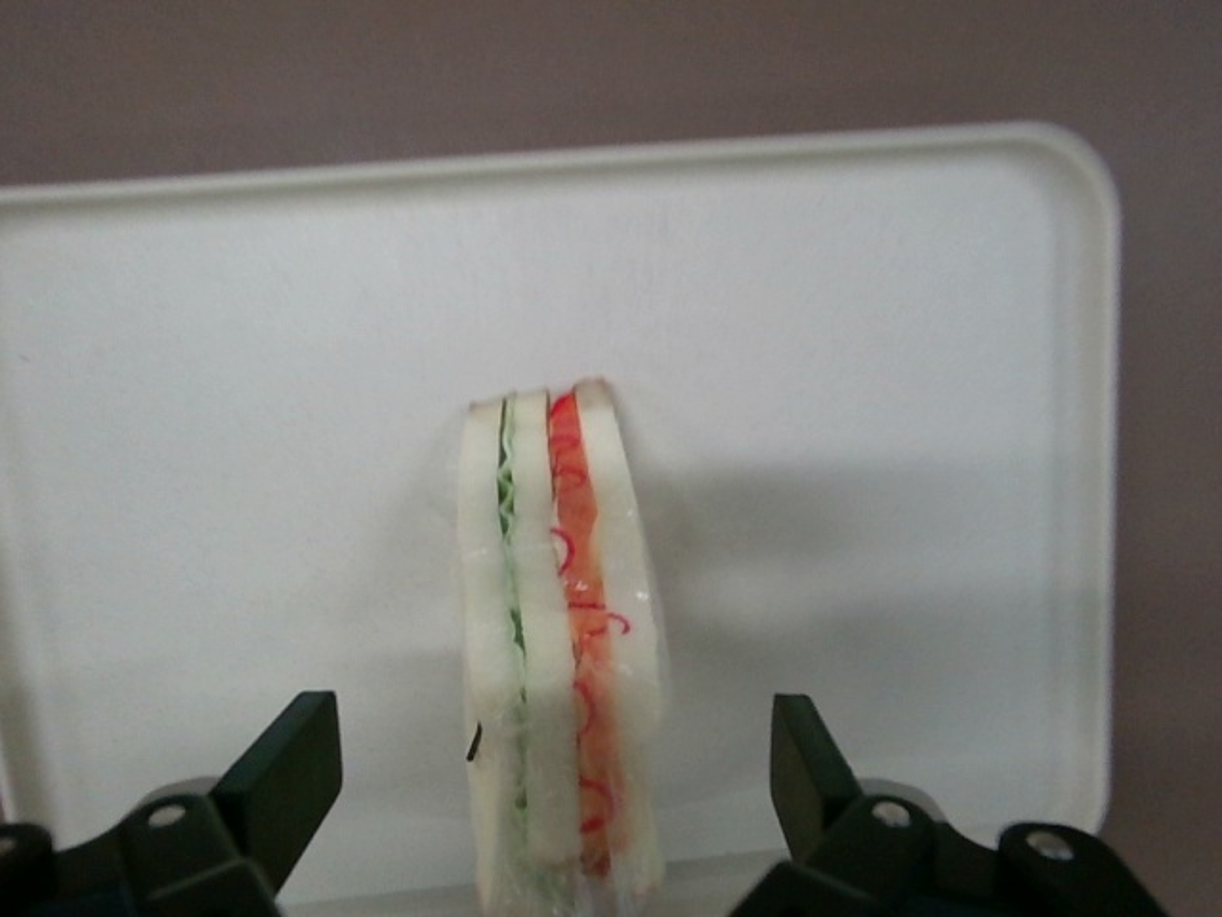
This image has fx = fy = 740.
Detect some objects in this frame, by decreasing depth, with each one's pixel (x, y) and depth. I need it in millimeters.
- white plastic tray: [863, 384], 250 mm
- wrapped sandwich: [564, 648], 183 mm

